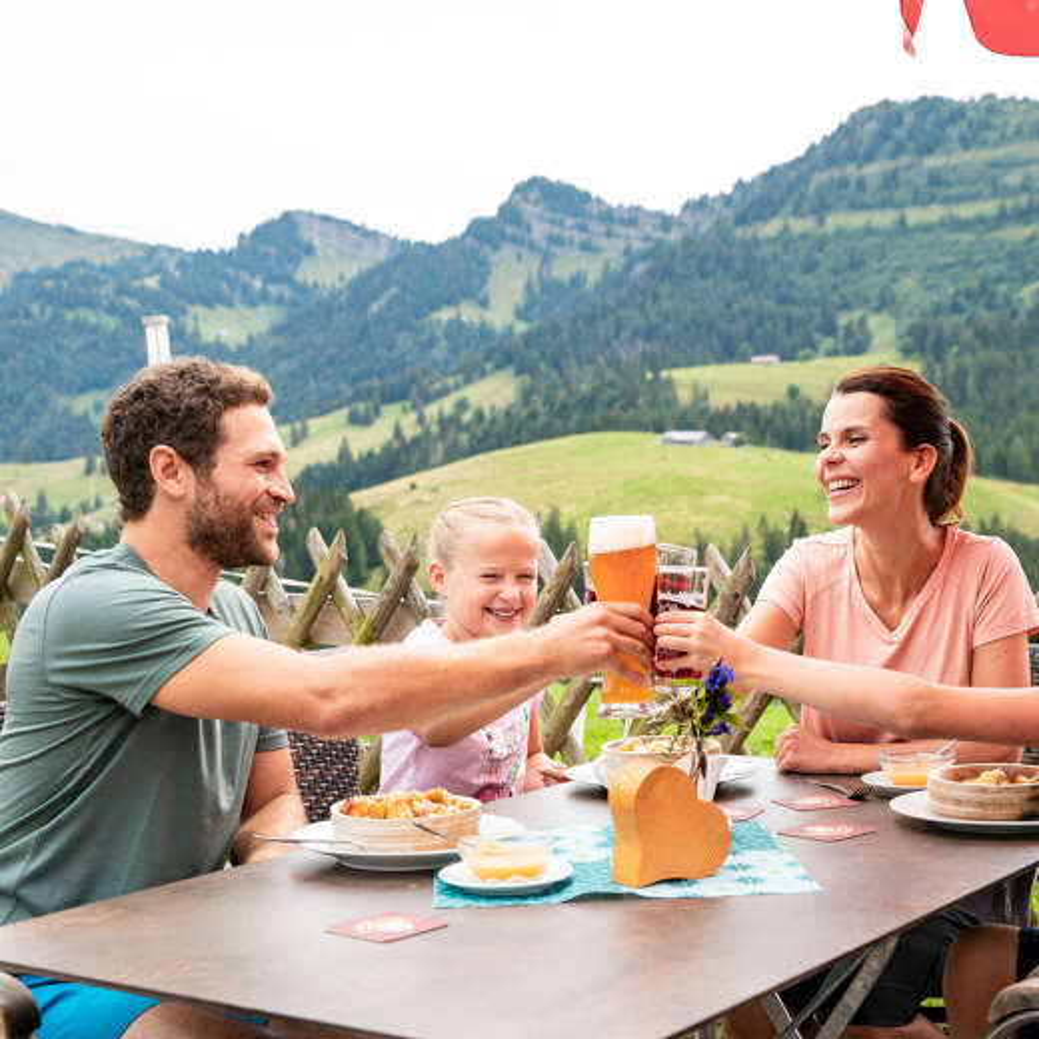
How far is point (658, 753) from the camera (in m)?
2.271
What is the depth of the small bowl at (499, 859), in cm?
182.8
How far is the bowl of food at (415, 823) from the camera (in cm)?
201.4
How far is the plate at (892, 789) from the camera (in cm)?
246.9
